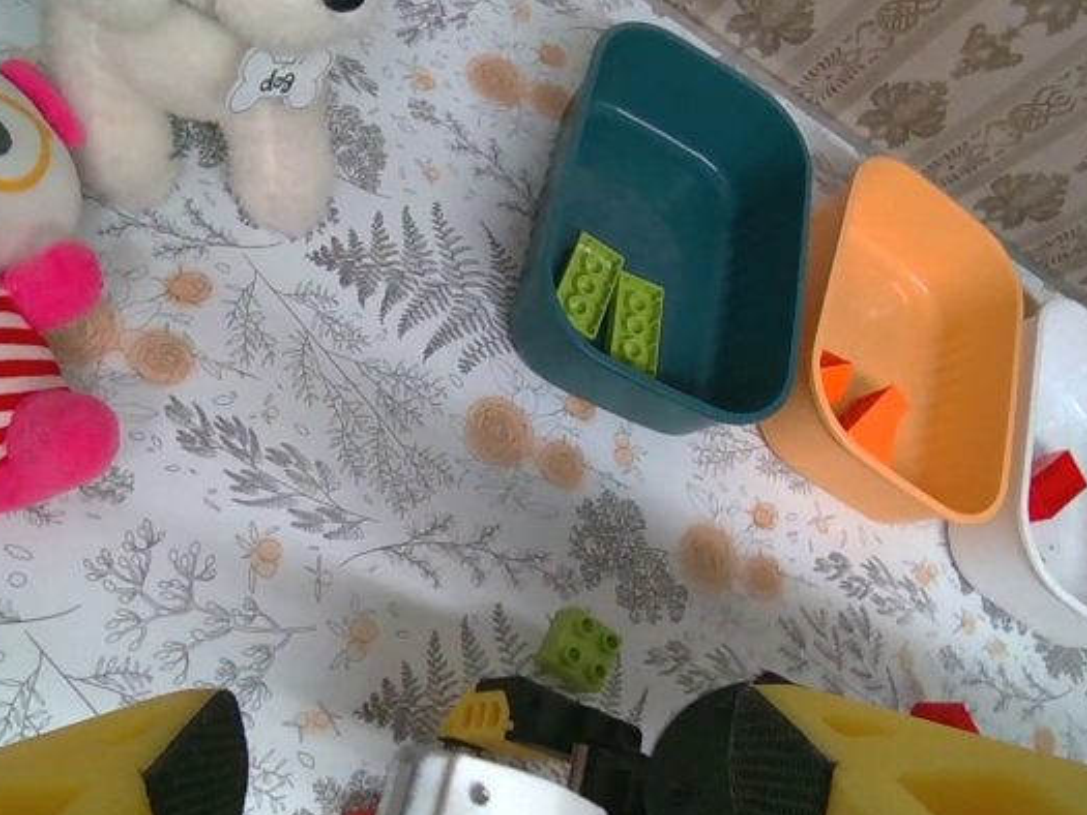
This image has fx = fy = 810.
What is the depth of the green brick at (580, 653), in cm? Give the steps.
Real size ≈ 4.0 cm
Edge pixels: (545, 637), (616, 670)
Size in the image = √((616 − 545)² + (670 − 637)²) = 78 px
Depth = focal length × real size / size in the image = 810 × 4.0 / 78 = 41.5 cm
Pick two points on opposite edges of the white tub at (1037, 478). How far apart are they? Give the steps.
Real size ≈ 22.6 cm
Edge pixels: (1037, 309), (1037, 631)
Size in the image = 631 − 309 = 322 px
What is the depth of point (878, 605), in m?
0.515
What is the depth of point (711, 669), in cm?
45.0
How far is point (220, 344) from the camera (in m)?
0.393
